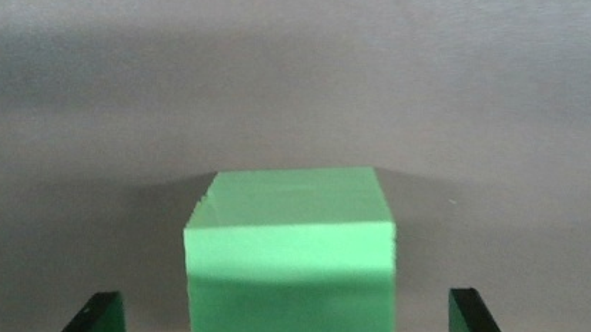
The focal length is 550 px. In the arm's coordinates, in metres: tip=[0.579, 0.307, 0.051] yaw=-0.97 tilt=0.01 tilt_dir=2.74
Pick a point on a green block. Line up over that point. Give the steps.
Green block: pixel (288, 307)
Spot straight below the gripper: (289, 297)
Error right in the image ~ 0.000 m
Error up in the image ~ 0.000 m
Image right, in the arm's axes = (cos(yaw), sin(yaw)) = (cos(-0.97), sin(-0.97)) = (0.565, -0.825)
Image up, in the arm's axes = (-sin(yaw), cos(yaw)) = (0.825, 0.565)
Move = error right * image right + error up * image up = 0.000 * (0.565, -0.825) + 0.000 * (0.825, 0.565) = (0.000, 0.000) m
Target = tip + move = (0.579, 0.307) + (0.000, 0.000) = (0.579, 0.307) m
Length of the move = sqrt(0.000**2 + 0.000**2) = 0.000 m
Lined up before the move (within 0.02 m)? 0.000 < 0.02, so yes
